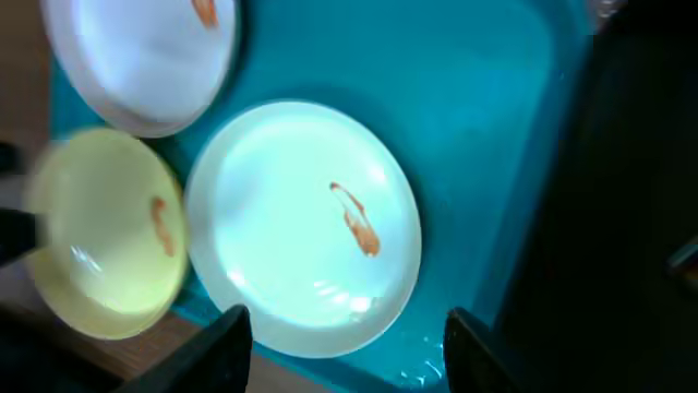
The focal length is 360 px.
Measured sideways from the fingers, the position of the white plate at (x=305, y=228) is 34 mm left.
